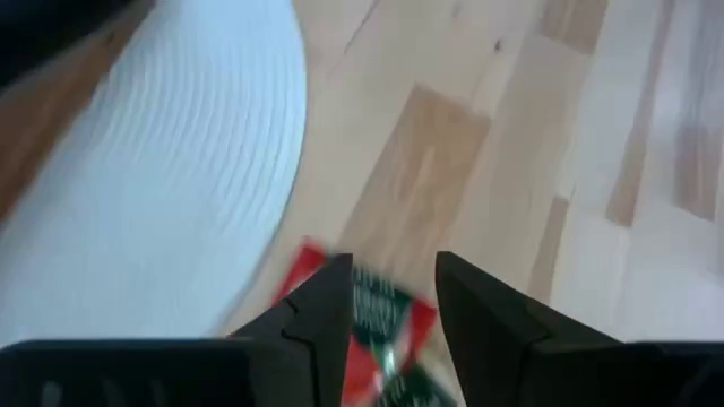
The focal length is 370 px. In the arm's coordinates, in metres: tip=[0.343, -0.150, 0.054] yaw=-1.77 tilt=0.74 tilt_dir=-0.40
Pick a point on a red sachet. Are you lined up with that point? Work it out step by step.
Red sachet: at (379, 311)
Spot straight below the gripper: (366, 295)
Error right in the picture ≈ 0.006 m
Error up in the picture ≈ -0.007 m
Picture right, in the arm's axes = (cos(yaw), sin(yaw)) = (cos(-1.77), sin(-1.77)) = (-0.198, -0.980)
Picture up, in the arm's axes = (-sin(yaw), cos(yaw)) = (0.980, -0.198)
Move = error right × picture right + error up × picture up = 0.006 × (-0.198, -0.980) + (-0.007) × (0.980, -0.198) = (-0.008, -0.004) m
New position = tip + move = (0.343, -0.150) + (-0.008, -0.004) = (0.335, -0.154) m
Length of the move = √((-0.008)² + (-0.004)²) = 0.009 m
Lined up (within 0.02 m)? 0.009 < 0.02, so yes
